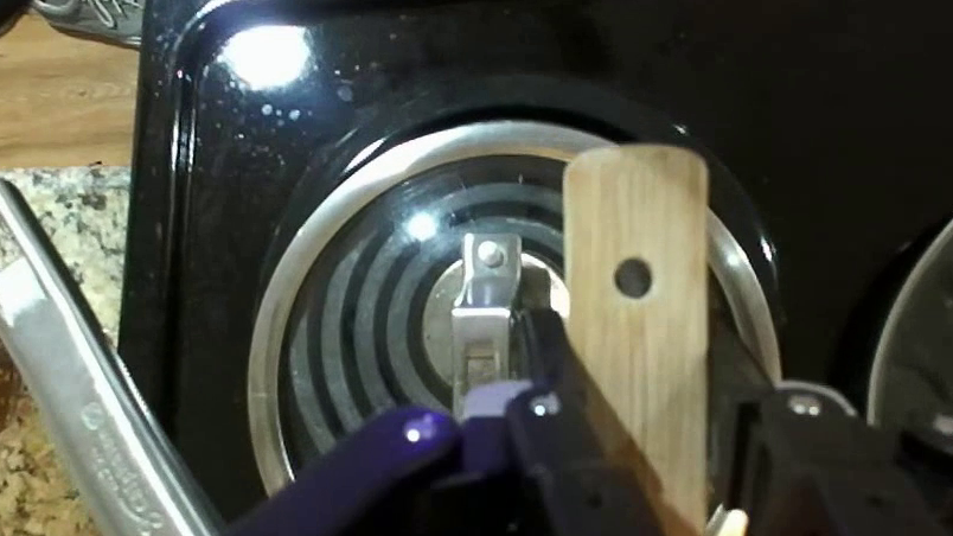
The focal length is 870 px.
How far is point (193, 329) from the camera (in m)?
0.33
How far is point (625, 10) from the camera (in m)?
0.32
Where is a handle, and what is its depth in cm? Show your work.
Pixel: (128, 471)
Edges: (37, 401), (116, 356)
Span in pixels = √((116 - 37)² + (401 - 356)²) = 91 px
Real span ≈ 2.1 cm
Distance = focal length · real span / span in pixels = 870 · 2.1 / 91 = 20.1 cm
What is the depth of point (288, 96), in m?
0.34
